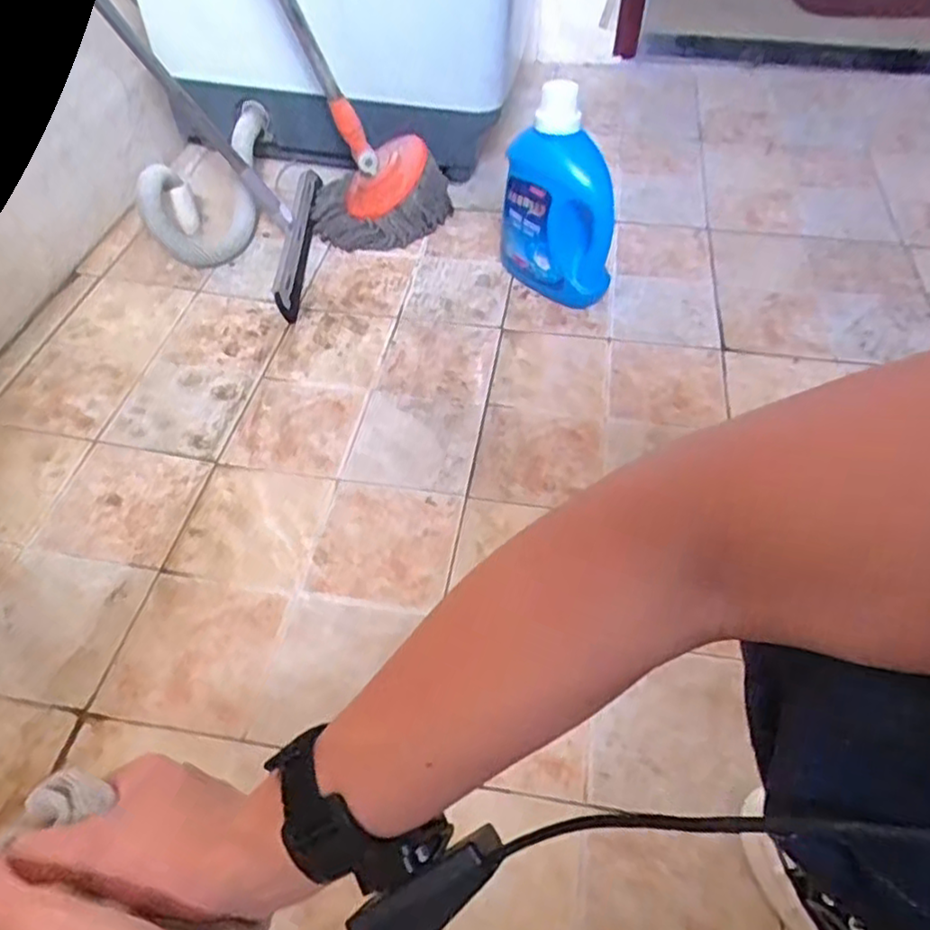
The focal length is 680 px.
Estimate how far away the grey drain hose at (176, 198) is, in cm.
108.2
